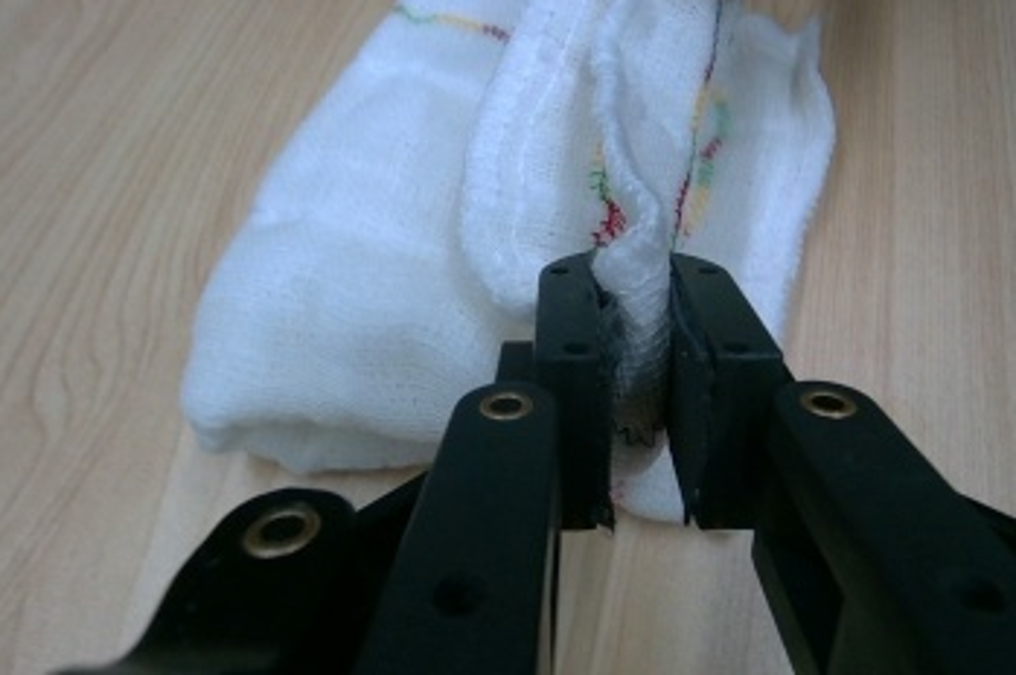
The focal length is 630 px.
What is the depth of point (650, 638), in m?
0.128
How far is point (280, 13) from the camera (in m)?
0.212
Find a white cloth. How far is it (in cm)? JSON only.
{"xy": [406, 269], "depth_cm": 10.9}
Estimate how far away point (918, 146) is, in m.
0.183
